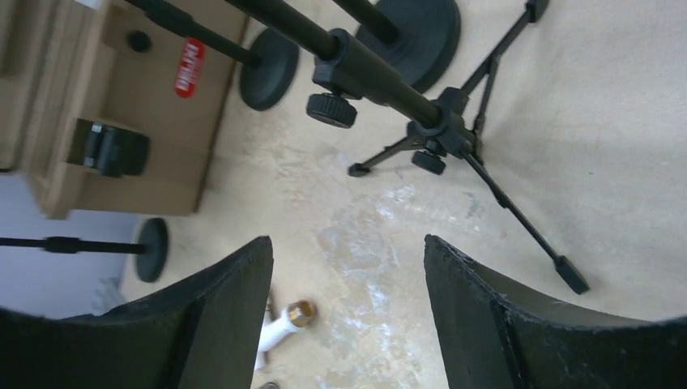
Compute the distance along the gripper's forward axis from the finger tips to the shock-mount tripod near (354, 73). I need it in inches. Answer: I'd say 2.2 in.
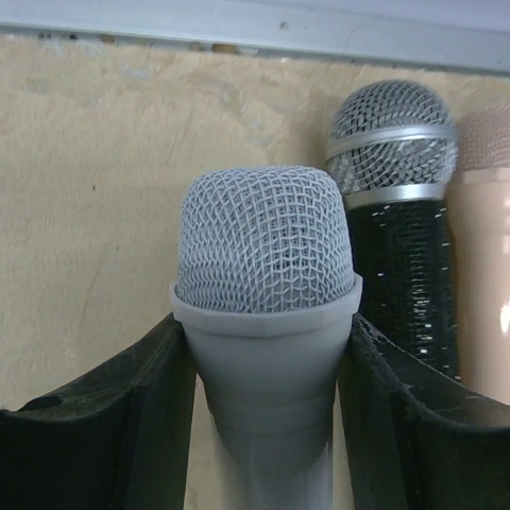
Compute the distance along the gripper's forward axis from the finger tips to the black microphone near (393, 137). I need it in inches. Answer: I'd say 2.4 in.
